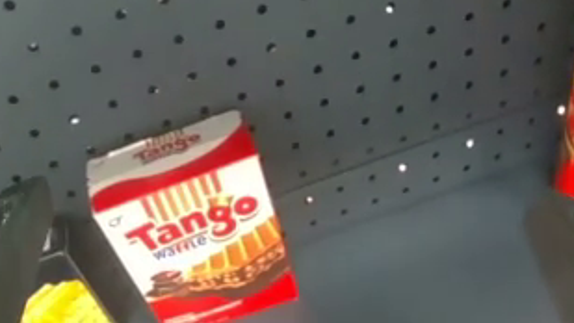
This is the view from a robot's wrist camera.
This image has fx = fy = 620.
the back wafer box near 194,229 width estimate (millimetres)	97
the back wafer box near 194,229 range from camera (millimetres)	367
